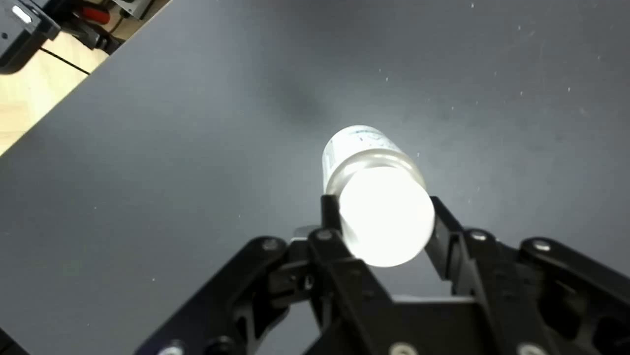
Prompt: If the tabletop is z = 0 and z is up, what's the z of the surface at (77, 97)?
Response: Its height is 0.0 inches.

